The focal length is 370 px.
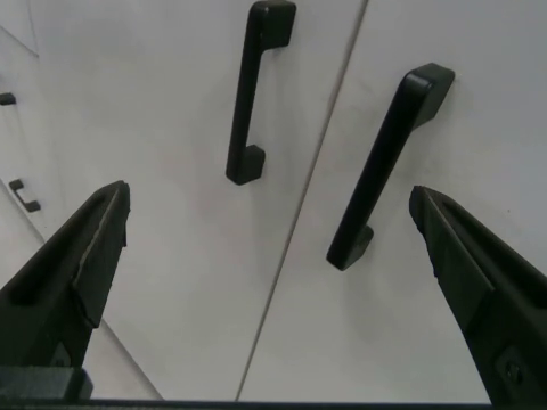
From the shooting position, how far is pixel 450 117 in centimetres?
16.6

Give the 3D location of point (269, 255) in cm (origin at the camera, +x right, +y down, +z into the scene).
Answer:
(-0.4, 3.7, 27.8)

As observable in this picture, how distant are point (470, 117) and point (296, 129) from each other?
9.0 cm

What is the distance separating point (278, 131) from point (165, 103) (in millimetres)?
111

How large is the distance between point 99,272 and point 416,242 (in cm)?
15.7

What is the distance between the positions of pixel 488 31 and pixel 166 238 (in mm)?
304

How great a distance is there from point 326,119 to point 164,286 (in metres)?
0.286

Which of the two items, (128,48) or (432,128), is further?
(128,48)

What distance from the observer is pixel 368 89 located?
18.5cm

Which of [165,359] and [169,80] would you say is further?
[165,359]

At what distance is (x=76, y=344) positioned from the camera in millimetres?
85

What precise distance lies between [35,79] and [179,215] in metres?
0.302

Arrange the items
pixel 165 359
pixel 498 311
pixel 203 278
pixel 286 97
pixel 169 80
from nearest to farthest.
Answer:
pixel 498 311, pixel 286 97, pixel 169 80, pixel 203 278, pixel 165 359

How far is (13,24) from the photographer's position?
0.441m

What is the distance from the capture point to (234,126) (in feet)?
0.719

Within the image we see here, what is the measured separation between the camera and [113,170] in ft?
1.281

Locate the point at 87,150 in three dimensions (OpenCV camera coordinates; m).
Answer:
(-0.219, -0.064, 0.421)

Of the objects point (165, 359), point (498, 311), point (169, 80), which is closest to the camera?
point (498, 311)

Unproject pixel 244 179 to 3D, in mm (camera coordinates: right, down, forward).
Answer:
(-20, -17, 243)

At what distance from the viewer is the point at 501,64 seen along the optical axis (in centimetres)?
14.7

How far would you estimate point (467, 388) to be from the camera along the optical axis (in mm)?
211

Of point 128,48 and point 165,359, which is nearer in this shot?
point 128,48

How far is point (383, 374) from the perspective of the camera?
25.0cm
